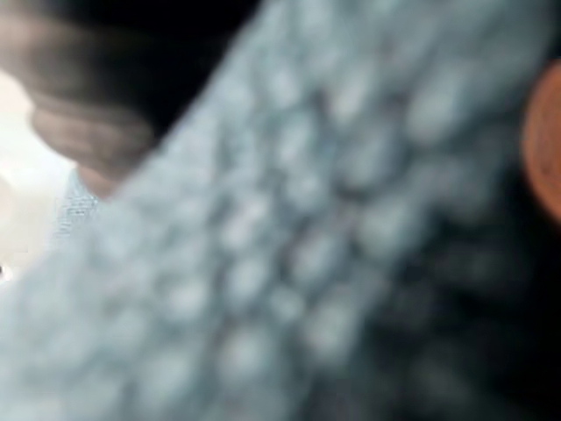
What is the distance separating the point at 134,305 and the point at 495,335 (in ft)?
0.210

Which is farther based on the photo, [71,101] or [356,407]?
[71,101]

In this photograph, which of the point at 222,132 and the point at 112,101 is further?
the point at 112,101

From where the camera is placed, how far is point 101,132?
2.66 inches

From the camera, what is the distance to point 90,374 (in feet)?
0.180

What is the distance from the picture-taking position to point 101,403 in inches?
2.03

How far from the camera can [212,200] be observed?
0.147 ft

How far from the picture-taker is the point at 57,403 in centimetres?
5.3

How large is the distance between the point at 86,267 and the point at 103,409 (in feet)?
0.095

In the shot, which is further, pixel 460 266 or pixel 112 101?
pixel 112 101

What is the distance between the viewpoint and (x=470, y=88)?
0.043 meters

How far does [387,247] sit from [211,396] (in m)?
0.039

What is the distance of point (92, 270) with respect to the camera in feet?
0.203

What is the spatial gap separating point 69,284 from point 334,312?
0.057 metres

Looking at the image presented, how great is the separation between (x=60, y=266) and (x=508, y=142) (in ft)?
0.287

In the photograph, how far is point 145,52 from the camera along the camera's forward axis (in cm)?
6.0

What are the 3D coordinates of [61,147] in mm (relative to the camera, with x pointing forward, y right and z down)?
(73, -54, -20)

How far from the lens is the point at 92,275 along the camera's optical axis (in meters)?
0.061

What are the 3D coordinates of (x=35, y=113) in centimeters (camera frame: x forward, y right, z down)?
(7.1, -6.0, -2.9)

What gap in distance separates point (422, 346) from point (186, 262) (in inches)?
1.77

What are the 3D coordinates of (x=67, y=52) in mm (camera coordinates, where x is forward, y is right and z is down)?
(61, -45, -38)
